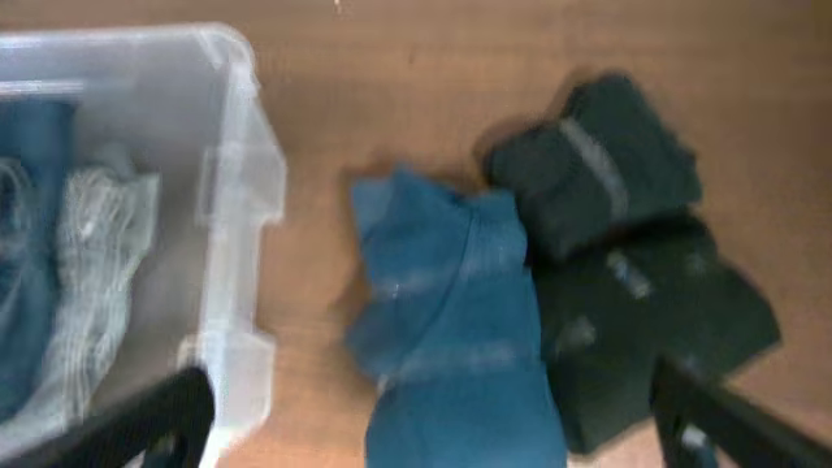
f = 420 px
Input: How far does the hand need to go straight ahead to be even with the dark garment located at <645, 299> in cm?
Output: roughly 17.2 cm
Input: Could you tell me how far to the left or right the blue garment located at <35, 118> is from the fingers in cm?
Output: left: 26.7 cm
Input: Suppose you drive the end effector forward by 40 cm. Would you still come up short of the blue garment located at <35, 118>?
Output: no
Input: Tell me the sideways distance I'd have to cover to line up with the dark garment located at <645, 299>. Give it in cm.
Output: right: 15.9 cm
Input: From what the wrist cam shows, up or down to be dead-on the blue garment located at <35, 118>?
Output: up
